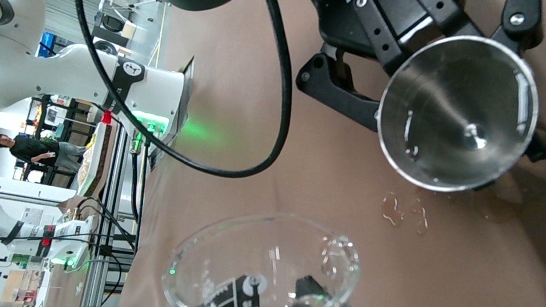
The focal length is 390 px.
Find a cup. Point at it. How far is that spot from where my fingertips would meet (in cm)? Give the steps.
Where the fingertips would meet: at (281, 288), depth ≈ 16.4 cm
Cup: at (258, 286), depth ≈ 13.6 cm
Ahead = object depth − fingertip depth = 13.6 − 16.4 = -2.8 cm
Right of the fingertips ≈ -0.6 cm
Down from the fingertips ≈ -1.1 cm
Total distance = √(ahead² + right² + down²) = √((-2.8)² + (-0.6)² + (-1.1)²) = 3.1 cm
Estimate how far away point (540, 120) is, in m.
0.224
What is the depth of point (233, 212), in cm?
51.8
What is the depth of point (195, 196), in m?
0.647
